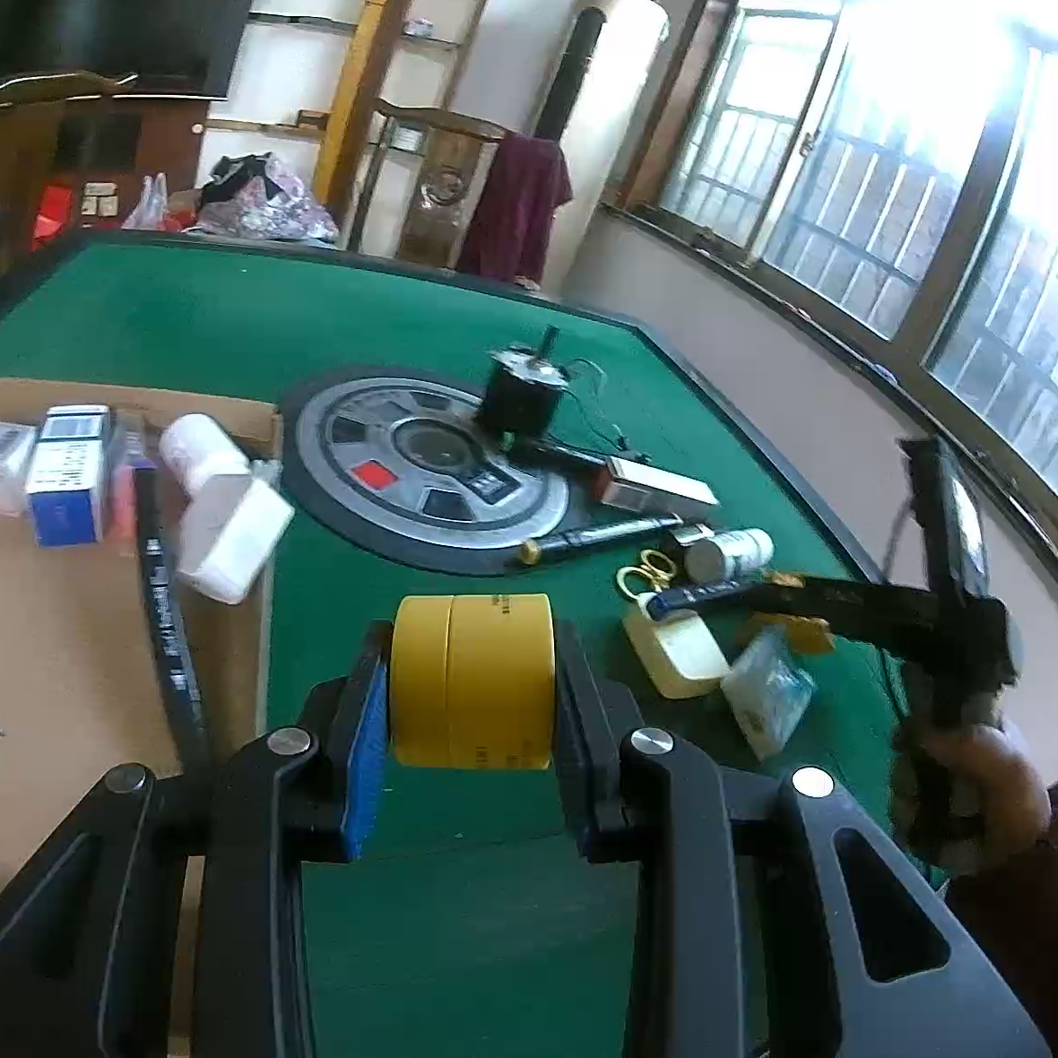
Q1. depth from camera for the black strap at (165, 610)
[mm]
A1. 178

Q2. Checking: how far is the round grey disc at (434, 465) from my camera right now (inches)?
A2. 14.0

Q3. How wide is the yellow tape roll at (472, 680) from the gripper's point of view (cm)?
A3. 3.1

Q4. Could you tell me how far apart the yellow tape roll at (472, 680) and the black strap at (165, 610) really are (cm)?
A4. 13.7

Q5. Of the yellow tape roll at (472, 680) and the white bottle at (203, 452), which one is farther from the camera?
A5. white bottle

